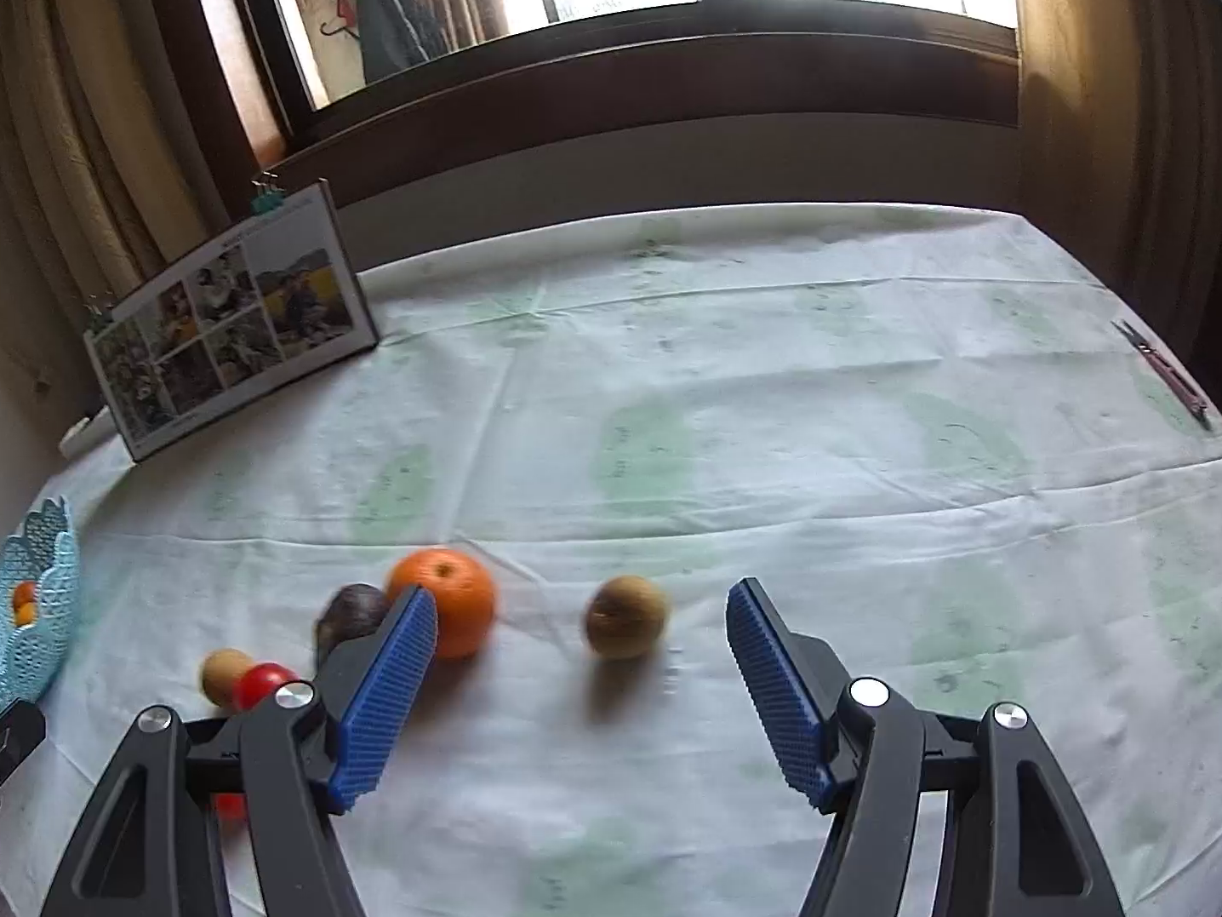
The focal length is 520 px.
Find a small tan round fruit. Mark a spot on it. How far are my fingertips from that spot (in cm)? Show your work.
Where the fingertips would meet: pixel (586, 597), depth ~ 12.9 cm
Small tan round fruit: pixel (626, 615), depth ~ 15.4 cm
Forward = object depth - fingertip depth = 15.4 - 12.9 = 2.5 cm
Right of the fingertips ~ 1.2 cm
Down from the fingertips ~ 1.3 cm
Straight-line distance = sqrt(forward**2 + right**2 + down**2) = sqrt(2.5**2 + 1.2**2 + 1.3**2) = 3.1 cm
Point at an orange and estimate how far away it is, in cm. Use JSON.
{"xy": [460, 584], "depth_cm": 16.6}
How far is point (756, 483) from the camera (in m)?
0.20
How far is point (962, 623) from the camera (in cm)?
13.6
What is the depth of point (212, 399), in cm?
36.9
